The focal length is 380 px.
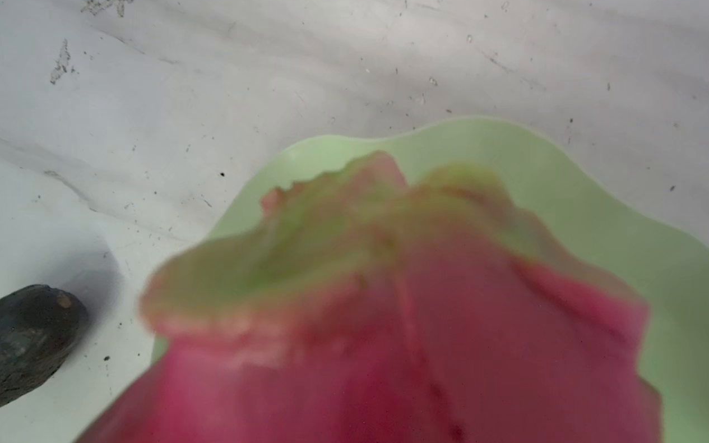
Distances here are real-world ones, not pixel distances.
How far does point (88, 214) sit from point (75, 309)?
0.06 meters

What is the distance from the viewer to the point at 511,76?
17.1 cm

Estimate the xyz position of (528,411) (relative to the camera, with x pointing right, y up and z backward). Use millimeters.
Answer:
(29, -29, -63)

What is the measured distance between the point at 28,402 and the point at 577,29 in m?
0.39

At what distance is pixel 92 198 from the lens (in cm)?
25.5

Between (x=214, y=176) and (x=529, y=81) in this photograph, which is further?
(x=214, y=176)

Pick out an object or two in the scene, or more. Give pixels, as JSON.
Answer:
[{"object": "dragon fruit", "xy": [380, 352]}]

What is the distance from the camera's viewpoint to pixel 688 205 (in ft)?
0.50

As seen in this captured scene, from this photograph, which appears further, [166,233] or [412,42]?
[166,233]

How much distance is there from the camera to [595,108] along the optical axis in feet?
0.53

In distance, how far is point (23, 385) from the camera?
0.775ft

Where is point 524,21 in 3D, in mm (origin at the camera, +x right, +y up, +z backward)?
(82, 91, -168)

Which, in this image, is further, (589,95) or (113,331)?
(113,331)

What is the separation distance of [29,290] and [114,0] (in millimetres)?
170

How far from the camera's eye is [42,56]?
264mm

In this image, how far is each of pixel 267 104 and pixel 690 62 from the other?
20.6cm

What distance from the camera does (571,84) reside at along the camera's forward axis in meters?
0.16

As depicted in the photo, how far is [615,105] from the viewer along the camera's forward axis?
0.16m
